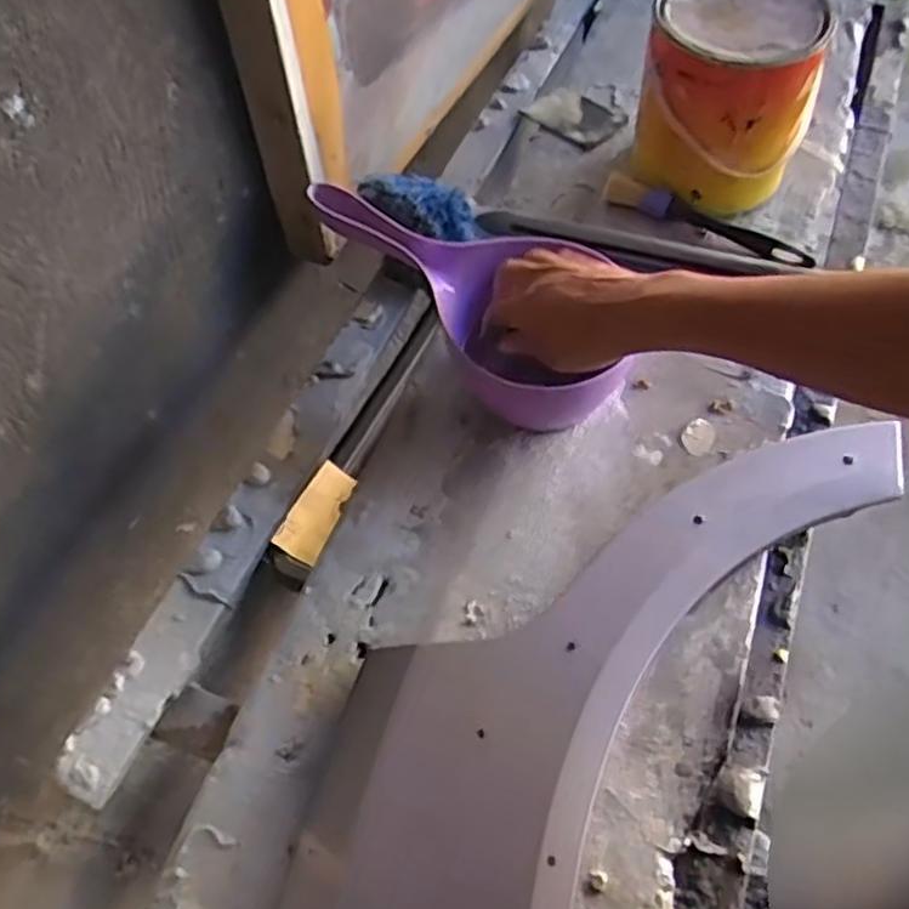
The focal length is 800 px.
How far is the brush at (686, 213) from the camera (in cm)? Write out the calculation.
Edges: (606, 184), (815, 266)
Actual size across the view ~ 22.1 cm
Apparent size = sqrt((815 - 606)**2 + (266 - 184)**2) = 225 px
Depth = focal length * actual size / apparent size = 800 * 22.1 / 225 = 78.6 cm
